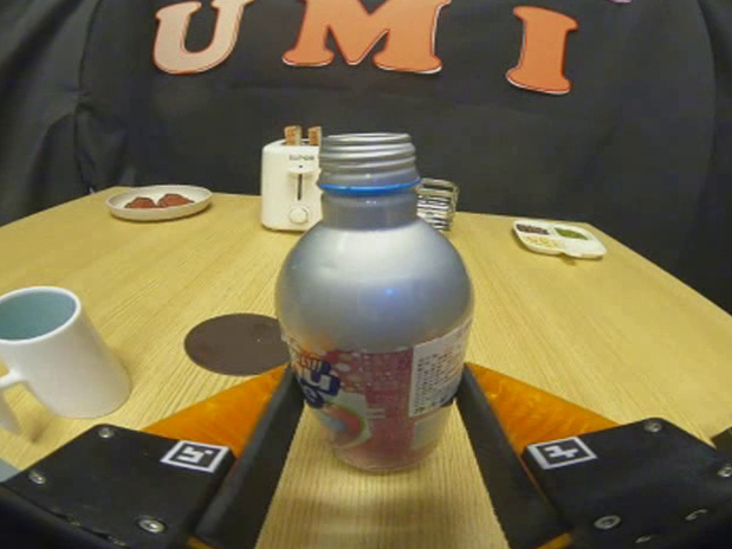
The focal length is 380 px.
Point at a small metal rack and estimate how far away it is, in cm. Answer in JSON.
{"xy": [438, 204], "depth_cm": 63.3}
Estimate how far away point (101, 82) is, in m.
0.823
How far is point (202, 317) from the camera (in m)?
0.334
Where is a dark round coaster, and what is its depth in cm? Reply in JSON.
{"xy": [237, 343], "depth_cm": 30.0}
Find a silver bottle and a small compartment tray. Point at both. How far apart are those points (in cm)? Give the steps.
Silver bottle: pixel (374, 292), depth ≈ 10.3 cm
Small compartment tray: pixel (558, 239), depth ≈ 61.2 cm
Difference in the image plane ≈ 33.4 cm
Depth difference = 61.2 - 10.3 = 50.9 cm
Total distance = sqrt(difference in the image plane^2 + depth difference^2) = sqrt(33.4^2 + 50.9^2) = 60.9 cm
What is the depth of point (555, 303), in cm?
41.4
